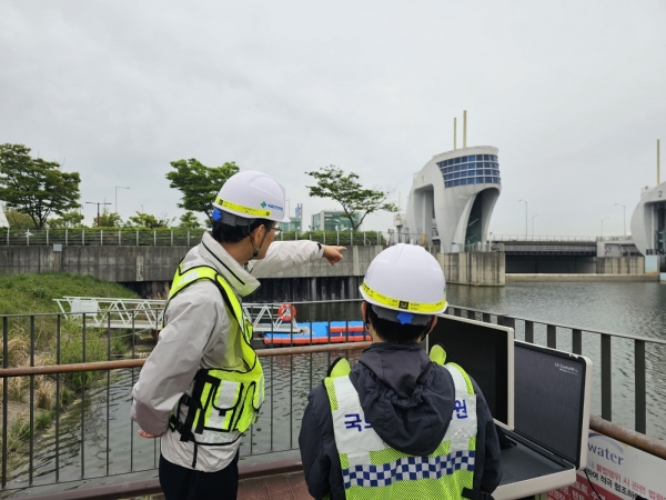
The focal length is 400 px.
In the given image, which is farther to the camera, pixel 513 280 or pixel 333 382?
pixel 513 280

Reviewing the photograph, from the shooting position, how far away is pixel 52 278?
18.4 meters

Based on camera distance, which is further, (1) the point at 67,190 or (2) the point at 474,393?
(1) the point at 67,190

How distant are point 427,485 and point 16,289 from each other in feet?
59.3

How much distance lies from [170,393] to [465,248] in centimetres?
4909

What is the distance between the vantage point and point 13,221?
112 feet

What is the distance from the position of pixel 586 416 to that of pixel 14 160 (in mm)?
30977

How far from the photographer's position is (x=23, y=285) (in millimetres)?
15594

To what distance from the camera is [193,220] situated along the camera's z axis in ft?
121

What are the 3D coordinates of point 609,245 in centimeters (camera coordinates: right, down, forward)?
(3802, -69, 5503)

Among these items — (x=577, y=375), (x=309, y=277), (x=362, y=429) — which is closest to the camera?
(x=362, y=429)

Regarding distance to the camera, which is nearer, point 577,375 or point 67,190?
point 577,375

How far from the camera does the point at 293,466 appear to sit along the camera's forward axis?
296cm

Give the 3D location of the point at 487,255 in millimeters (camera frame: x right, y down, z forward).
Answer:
(15319, 494, 39656)

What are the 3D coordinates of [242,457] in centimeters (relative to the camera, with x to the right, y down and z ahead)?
(-112, 257, 498)

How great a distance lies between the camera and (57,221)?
3694cm

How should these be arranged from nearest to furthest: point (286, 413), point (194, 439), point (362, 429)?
point (362, 429)
point (194, 439)
point (286, 413)

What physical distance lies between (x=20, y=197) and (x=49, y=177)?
2131 mm

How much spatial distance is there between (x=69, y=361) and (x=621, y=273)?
5923 cm

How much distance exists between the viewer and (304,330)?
13.0 metres

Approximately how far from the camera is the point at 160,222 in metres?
36.4

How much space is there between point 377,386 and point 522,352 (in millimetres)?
1301

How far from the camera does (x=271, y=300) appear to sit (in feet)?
77.7
